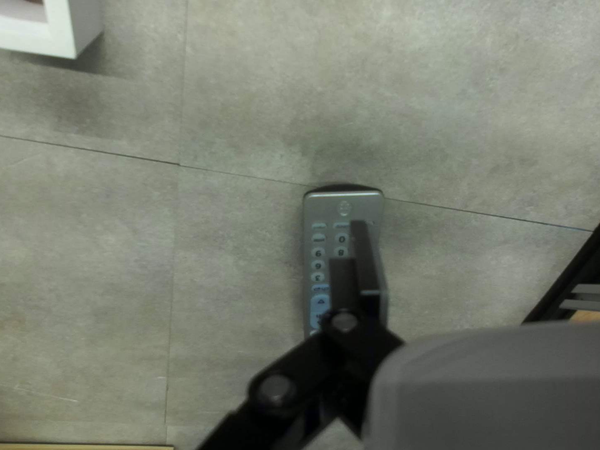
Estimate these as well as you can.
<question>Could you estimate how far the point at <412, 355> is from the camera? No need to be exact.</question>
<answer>8 cm</answer>
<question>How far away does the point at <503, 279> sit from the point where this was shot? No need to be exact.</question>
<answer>35 cm</answer>
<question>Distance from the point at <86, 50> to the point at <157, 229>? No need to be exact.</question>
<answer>12 cm</answer>
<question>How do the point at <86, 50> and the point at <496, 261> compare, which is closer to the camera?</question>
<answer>the point at <86, 50></answer>
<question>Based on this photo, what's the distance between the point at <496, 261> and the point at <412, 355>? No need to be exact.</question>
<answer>29 cm</answer>
